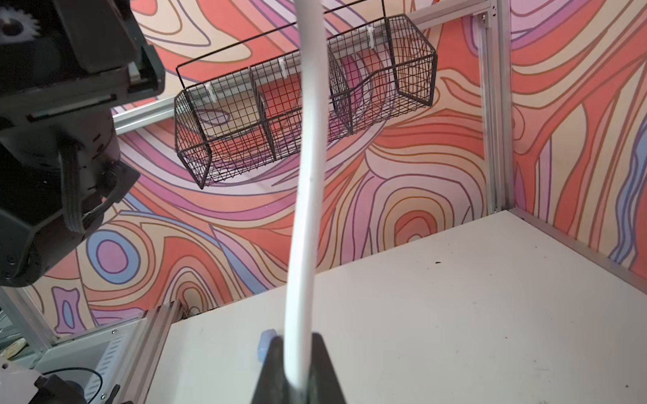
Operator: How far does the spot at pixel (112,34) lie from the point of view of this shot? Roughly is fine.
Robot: Approx. 4 inches
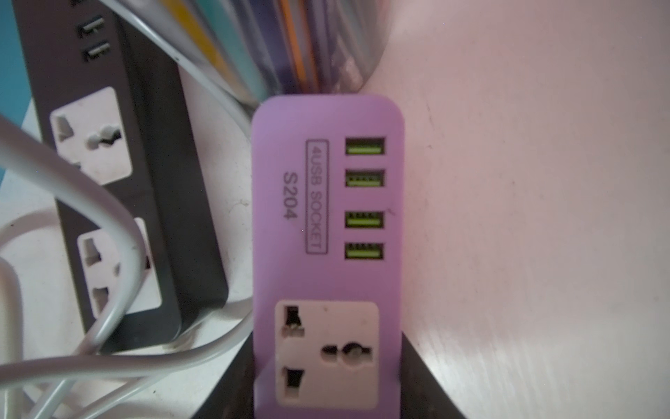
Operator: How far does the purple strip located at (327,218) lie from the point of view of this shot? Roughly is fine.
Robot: Approx. 3 inches
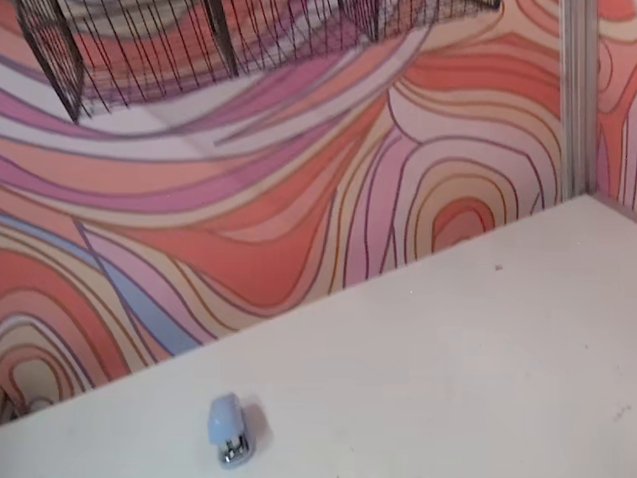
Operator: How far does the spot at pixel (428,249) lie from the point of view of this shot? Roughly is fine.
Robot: Approx. 29 inches
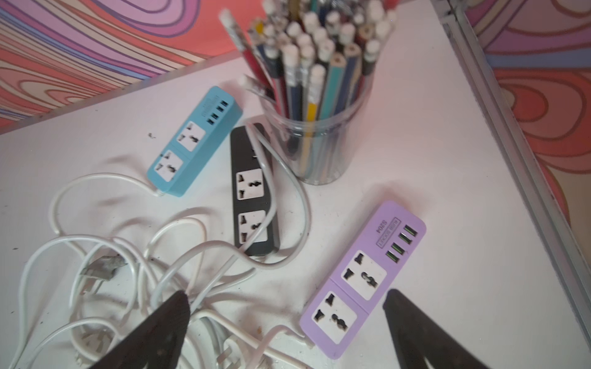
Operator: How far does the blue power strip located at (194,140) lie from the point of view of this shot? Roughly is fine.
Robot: Approx. 11 inches
